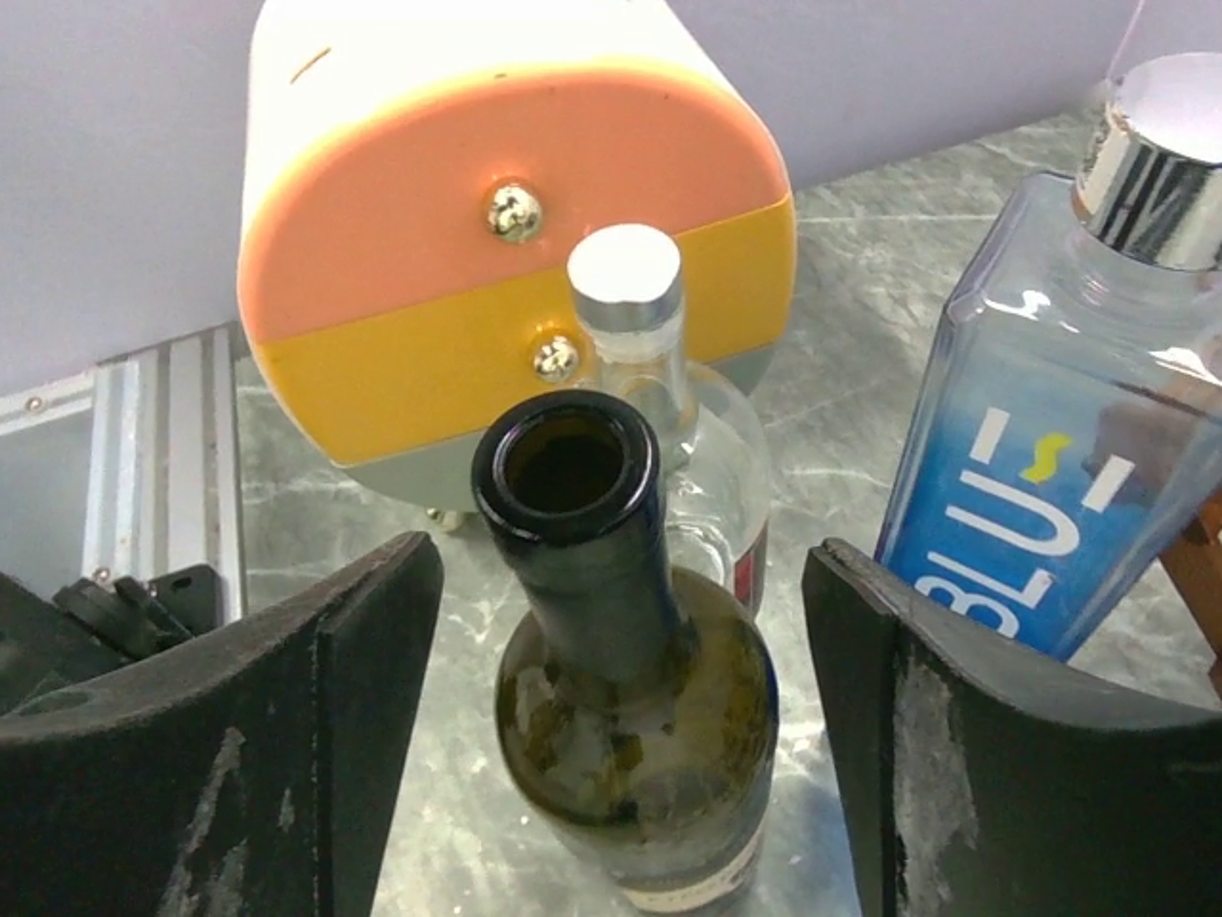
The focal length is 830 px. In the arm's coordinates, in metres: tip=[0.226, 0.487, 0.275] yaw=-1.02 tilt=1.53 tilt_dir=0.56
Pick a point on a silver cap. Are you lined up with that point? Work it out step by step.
Silver cap: pixel (1207, 161)
Spot straight below the gripper: (620, 558)
Gap right in the picture ≈ 0.095 m
Gap up in the picture ≈ 0.038 m
Picture right, in the arm's axes = (cos(yaw), sin(yaw)) = (cos(-1.02), sin(-1.02)) = (0.523, -0.852)
Picture up, in the arm's axes = (-sin(yaw), cos(yaw)) = (0.852, 0.523)
Move = gap right · picture right + gap up · picture up = 0.095 · (0.523, -0.852) + 0.038 · (0.852, 0.523) = (0.082, -0.061) m
Goal = tip + move = (0.226, 0.487) + (0.082, -0.061) = (0.308, 0.426) m
Length of the move = √(0.082² + (-0.061)²) = 0.102 m
Lined up (within 0.02 m)? 0.102 ≥ 0.02, so no
